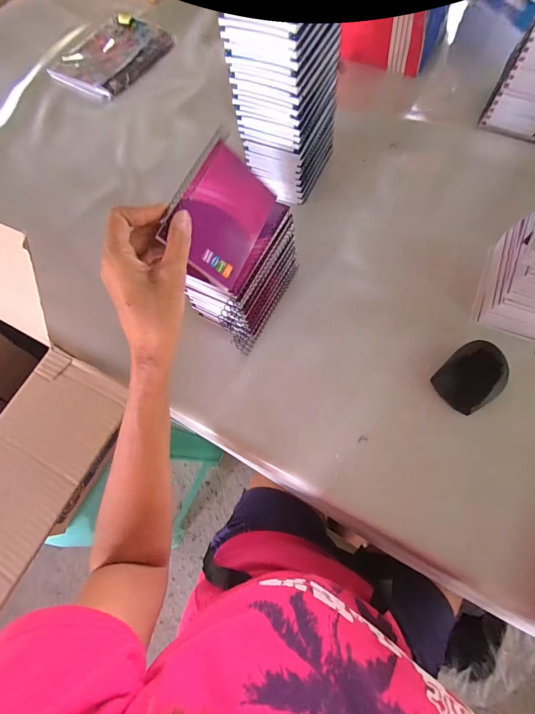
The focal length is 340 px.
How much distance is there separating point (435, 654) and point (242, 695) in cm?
43.3

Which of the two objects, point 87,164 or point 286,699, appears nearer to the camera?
point 286,699

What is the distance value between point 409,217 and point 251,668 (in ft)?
1.847

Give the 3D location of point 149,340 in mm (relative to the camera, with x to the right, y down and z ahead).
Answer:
(-97, -13, 283)

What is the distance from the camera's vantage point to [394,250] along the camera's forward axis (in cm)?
49.7

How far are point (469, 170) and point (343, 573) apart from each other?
636mm

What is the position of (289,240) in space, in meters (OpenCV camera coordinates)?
(0.027, -0.143, 0.420)

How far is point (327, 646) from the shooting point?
0.224 m

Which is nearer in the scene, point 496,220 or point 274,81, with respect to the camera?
point 274,81

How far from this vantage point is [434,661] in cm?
45.0

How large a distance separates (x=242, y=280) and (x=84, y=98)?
57.6 cm

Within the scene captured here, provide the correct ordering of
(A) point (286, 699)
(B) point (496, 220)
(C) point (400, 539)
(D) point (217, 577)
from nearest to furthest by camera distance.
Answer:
1. (A) point (286, 699)
2. (C) point (400, 539)
3. (D) point (217, 577)
4. (B) point (496, 220)

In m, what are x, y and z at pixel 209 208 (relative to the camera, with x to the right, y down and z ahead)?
(-0.054, -0.140, 0.326)

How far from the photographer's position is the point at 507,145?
0.562 m

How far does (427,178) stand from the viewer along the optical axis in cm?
55.7

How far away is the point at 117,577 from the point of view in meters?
0.292

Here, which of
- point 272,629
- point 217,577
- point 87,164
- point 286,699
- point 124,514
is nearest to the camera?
point 286,699

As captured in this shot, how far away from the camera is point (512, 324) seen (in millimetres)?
422

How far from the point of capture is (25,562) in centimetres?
33.0

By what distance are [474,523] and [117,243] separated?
444 millimetres

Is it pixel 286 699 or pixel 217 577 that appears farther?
pixel 217 577

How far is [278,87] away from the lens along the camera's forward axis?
392 mm

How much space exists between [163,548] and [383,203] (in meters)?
0.550
